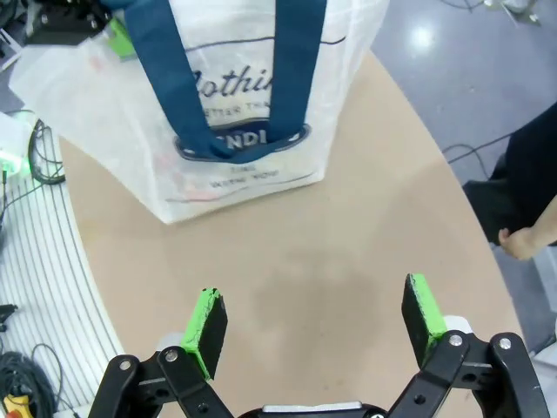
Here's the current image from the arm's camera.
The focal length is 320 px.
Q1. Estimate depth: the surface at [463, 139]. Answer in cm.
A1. 132.9

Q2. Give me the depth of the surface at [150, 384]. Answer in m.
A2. 0.084

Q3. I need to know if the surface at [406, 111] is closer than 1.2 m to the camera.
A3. Yes

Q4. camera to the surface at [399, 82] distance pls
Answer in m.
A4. 1.387

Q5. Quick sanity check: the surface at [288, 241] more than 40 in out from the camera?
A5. No

